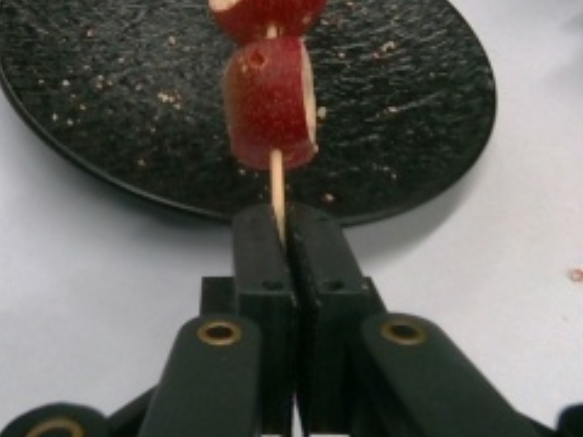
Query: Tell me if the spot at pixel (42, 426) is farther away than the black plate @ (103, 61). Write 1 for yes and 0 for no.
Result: 0
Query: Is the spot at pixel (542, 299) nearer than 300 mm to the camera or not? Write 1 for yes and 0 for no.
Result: 1
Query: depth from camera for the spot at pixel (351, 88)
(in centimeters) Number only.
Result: 23.3
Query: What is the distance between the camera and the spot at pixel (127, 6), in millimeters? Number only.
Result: 230
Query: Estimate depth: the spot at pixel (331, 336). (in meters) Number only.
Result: 0.075
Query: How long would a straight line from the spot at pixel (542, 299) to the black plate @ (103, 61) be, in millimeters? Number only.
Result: 189
